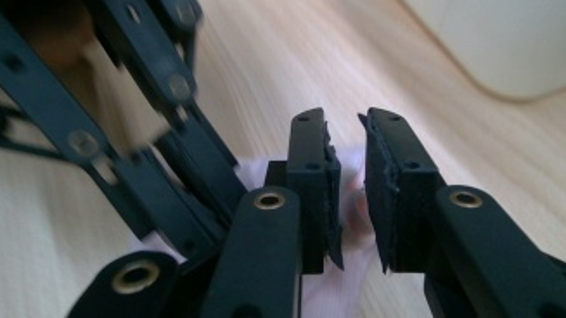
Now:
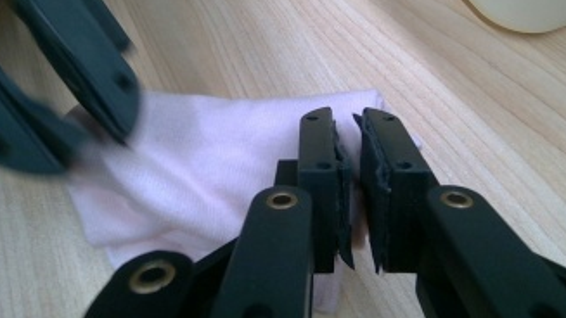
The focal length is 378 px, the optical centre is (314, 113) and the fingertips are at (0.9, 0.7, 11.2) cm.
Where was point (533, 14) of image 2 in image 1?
[521, 80]
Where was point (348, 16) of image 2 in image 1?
[356, 81]
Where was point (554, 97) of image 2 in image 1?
[541, 159]
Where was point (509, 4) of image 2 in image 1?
[501, 71]
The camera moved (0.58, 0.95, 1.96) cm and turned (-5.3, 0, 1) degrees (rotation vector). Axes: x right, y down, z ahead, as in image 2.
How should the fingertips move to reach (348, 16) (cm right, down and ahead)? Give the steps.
In image 1: (356, 81)
Lens distortion: small
Corrected for the turn = (356, 81) rotated by (5.3, 0, -1) degrees = (356, 45)
Shift in y = 45 - 16 = 29 px
Pixels from centre = 45 - 113 = -68 px
Depth = (focal length * move down - pixels from centre * move ahead) / shift = (378 * 0.95 - (-68) * 1.96) / 29 = (359.1 - (-133.28)) / 29 = 492.38 / 29 = 17.0 cm
Right of the camera = (x - centre x) * depth / focal length = (348 - 314) * 17.0 / 378 = 1.5 cm
Down from the camera = (y - centre y) * depth / focal length = (16 - 113) * 17.0 / 378 = -4.4 cm
Offset = (right, down, depth) - fingertips = (1.5, -4.4, 17.0) - (0.9, 0.7, 11.2) = (0.6, -5.1, 5.8) cm
Between the fingers? no
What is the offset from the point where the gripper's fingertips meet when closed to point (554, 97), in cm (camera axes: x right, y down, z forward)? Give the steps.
In image 1: (541, 159)
Lens distortion: small
Corrected for the turn = (541, 159) rotated by (5.3, 0, -1) degrees = (540, 120)
Shift in y = 120 - 97 = 23 px
Pixels from centre = 120 - 113 = 7 px
Depth = (focal length * move down - pixels from centre * move ahead) / shift = (378 * 0.95 - 7 * 1.96) / 23 = (359.1 - 13.72) / 23 = 345.38 / 23 = 15.0 cm
Right of the camera = (x - centre x) * depth / focal length = (554 - 314) * 15.0 / 378 = 9.5 cm
Down from the camera = (y - centre y) * depth / focal length = (97 - 113) * 15.0 / 378 = -0.6 cm
Offset = (right, down, depth) - fingertips = (9.5, -0.6, 15.0) - (0.9, 0.7, 11.2) = (8.6, -1.3, 3.8) cm
Between the fingers? no
